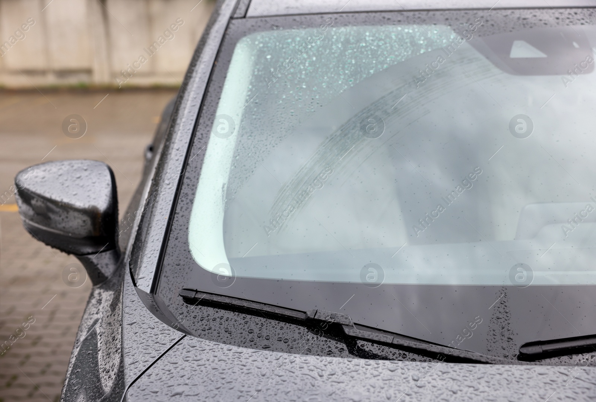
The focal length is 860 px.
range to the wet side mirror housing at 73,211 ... 1.66 m
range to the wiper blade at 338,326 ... 1.45 m
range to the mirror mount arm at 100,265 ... 1.74 m
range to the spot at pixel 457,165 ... 1.66 m
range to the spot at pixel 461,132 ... 1.70 m
